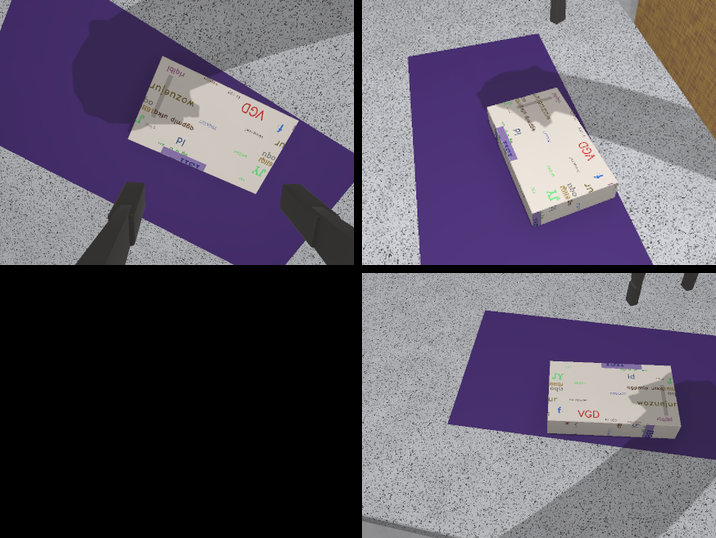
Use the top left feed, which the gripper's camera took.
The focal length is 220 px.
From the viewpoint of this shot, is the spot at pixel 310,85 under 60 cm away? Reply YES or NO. YES
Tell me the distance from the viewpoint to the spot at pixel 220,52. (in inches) around 12.2 in
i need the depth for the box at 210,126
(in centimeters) around 29.7 cm
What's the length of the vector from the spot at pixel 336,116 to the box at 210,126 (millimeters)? around 199 mm
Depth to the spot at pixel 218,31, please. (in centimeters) around 30.5 cm
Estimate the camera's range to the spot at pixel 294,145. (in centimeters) around 34.0 cm
